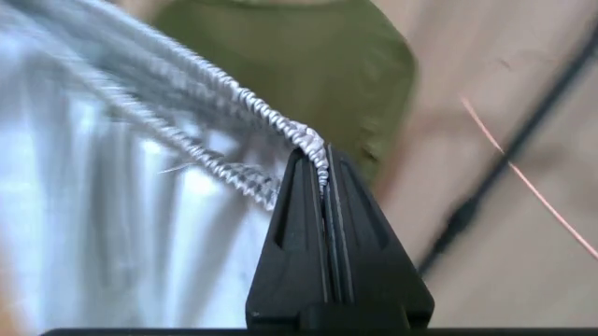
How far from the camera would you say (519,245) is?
72.3cm

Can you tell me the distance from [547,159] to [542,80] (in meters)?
0.169

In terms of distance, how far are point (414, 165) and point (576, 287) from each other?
19.40 inches

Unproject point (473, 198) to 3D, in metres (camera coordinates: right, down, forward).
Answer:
(0.409, 0.067, 0.709)

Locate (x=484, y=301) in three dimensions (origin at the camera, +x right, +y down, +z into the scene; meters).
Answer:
(0.509, 0.361, 0.826)

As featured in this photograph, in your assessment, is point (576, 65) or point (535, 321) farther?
point (535, 321)

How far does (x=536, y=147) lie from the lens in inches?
24.45

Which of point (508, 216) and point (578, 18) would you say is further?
point (508, 216)

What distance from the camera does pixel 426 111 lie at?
25.93 inches

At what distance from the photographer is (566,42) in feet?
1.708

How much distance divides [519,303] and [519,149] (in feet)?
1.451

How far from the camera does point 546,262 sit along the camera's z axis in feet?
2.369

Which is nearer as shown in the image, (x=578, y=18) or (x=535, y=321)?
(x=578, y=18)

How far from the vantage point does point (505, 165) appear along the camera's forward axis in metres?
0.654

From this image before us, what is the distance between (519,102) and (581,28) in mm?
141

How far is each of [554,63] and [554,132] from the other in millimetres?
138

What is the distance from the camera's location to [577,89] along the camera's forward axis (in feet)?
1.817

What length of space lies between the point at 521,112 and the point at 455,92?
0.424 ft

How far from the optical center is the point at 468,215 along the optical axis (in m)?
0.731

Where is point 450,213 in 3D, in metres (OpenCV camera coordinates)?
(0.375, 0.107, 0.745)

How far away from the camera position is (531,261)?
2.404 feet
